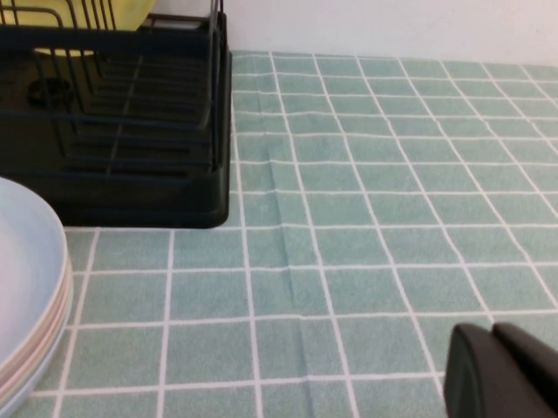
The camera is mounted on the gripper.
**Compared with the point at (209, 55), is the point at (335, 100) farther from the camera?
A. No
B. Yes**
B

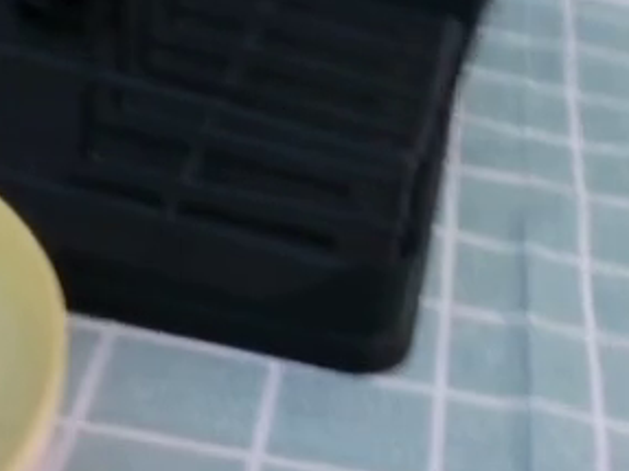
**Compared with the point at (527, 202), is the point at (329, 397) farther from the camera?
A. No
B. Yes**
A

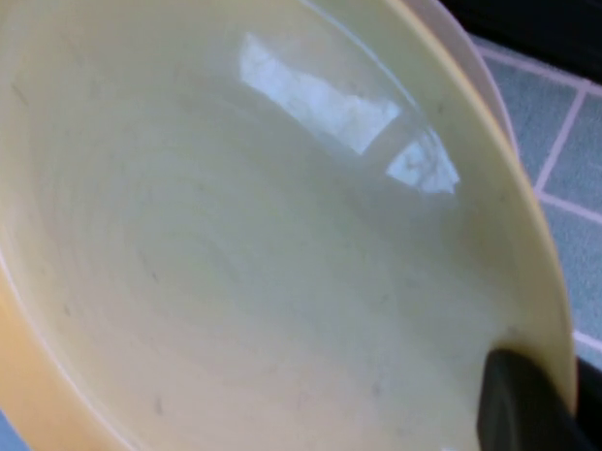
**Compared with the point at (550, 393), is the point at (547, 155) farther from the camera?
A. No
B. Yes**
B

